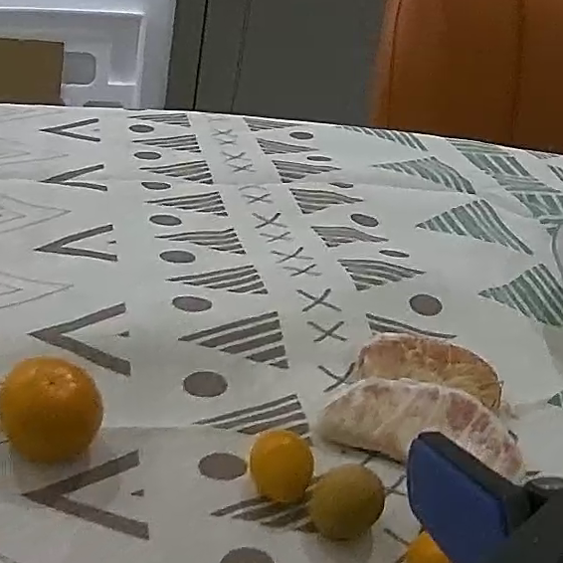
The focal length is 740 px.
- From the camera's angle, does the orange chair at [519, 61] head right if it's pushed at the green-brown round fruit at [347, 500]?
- no
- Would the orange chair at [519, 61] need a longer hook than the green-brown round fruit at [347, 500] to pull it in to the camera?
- yes
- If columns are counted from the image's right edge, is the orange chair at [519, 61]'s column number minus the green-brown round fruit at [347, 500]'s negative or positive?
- negative
